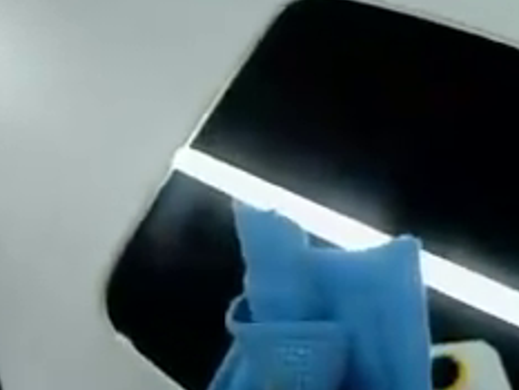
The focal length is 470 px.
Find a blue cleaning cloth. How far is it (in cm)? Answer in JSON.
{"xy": [328, 324], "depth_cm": 10.6}
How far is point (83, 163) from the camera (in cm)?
20.7
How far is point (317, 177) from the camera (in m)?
0.161
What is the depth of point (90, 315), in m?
0.175
